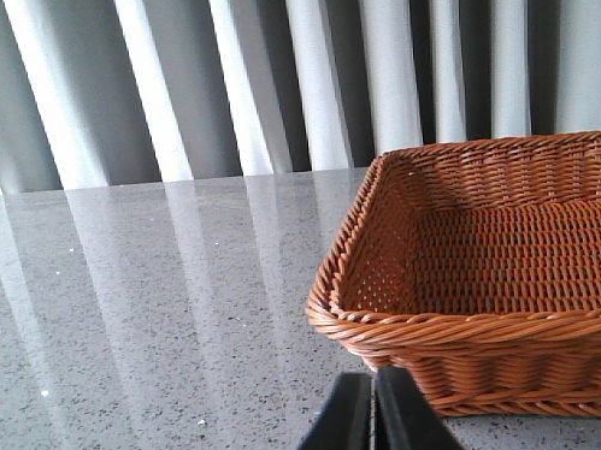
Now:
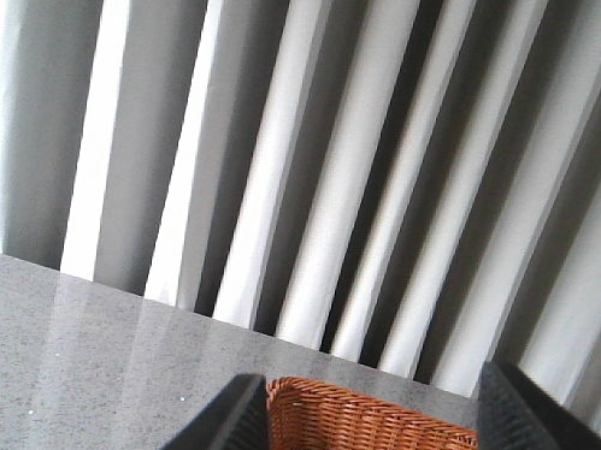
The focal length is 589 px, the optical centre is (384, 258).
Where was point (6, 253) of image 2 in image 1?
[113, 185]
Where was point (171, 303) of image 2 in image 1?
[269, 171]
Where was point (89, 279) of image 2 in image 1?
[190, 178]
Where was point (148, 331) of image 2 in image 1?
[256, 192]
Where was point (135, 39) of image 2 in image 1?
out of view
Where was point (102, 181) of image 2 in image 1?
[159, 72]
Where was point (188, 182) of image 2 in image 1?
[233, 37]
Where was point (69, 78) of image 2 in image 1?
out of view
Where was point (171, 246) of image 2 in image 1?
[246, 113]
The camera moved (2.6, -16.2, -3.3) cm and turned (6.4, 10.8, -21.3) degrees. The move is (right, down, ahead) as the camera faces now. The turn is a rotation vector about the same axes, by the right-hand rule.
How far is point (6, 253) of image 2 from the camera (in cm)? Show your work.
Same point in image 1: (113, 185)
Lens distortion: small
Corrected for the turn = (113, 185) rotated by (-6.4, -10.8, 21.3) degrees = (12, 122)
Parallax in y = 122 − 253 = -131 px
Pixels from centre = 122 − 258 = -136 px
Depth = (focal length × move down − pixels from centre × move ahead) ÷ parallax = (589 × (-16.2) − (-136) × (-3.3)) ÷ (-131) = (-9541.8 − 448.8) ÷ (-131) = -9990.6 ÷ (-131) = 76.3 cm
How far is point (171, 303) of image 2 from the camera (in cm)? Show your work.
Same point in image 1: (269, 171)
Lens distortion: small
Corrected for the turn = (269, 171) rotated by (-6.4, -10.8, 21.3) degrees = (183, 175)
Parallax in y = 175 − 303 = -128 px
Pixels from centre = 175 − 258 = -83 px
Depth = (focal length × move down − pixels from centre × move ahead) ÷ parallax = (589 × (-16.2) − (-83) × (-3.3)) ÷ (-128) = (-9541.8 − 273.9) ÷ (-128) = -9815.7 ÷ (-128) = 76.7 cm
